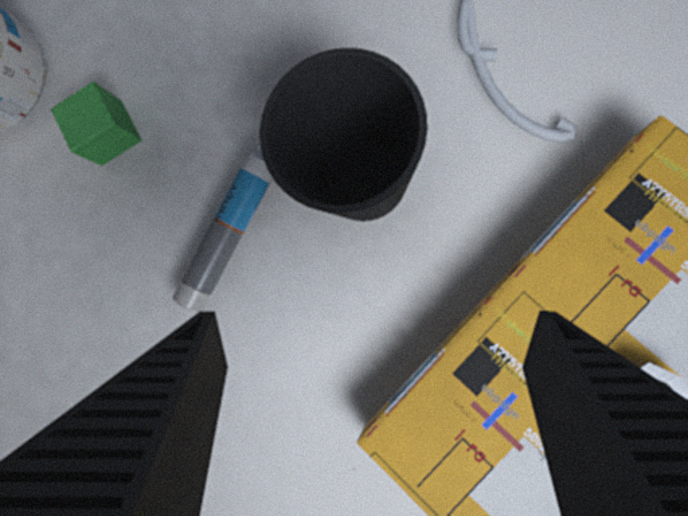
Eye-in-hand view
Tell me the sideways distance I'd have to cover to line up with the block.
(a) left: 6 inches
(b) right: 6 inches
-> a
whats the distance to the book from the gripper fingers
(a) 6 inches
(b) 9 inches
(c) 3 inches
(d) 4 inches
-> a
Does the TCP fall short of the cup after 15 inches along its heading?
(a) No
(b) Yes
-> a
How far forward is the block, measured from the fingertips along where the gripper points?
(a) 4 inches
(b) 1 inch
(c) 7 inches
(d) 2 inches
-> c
I'm aiming for the marker: left or right from here?
(a) right
(b) left
-> b
I need to know whether the surface at (504, 149) is less than 4 inches from the hand's fingertips.
(a) Yes
(b) No
-> b
Distance of the surface at (601, 254) from the gripper fingertips?
(a) 55 inches
(b) 6 inches
(c) 27 inches
(d) 13 inches
-> b
